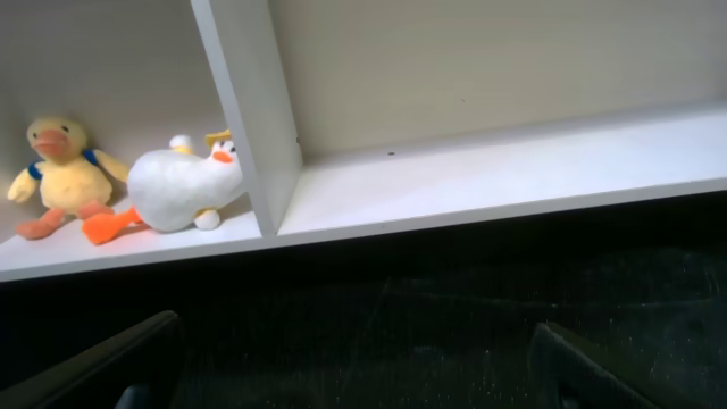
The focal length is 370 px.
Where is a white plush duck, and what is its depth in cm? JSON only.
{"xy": [183, 185], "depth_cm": 32.7}
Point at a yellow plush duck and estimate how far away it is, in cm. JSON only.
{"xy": [69, 175], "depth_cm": 39.8}
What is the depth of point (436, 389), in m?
0.279
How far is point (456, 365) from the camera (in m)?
0.293
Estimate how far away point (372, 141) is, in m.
0.489
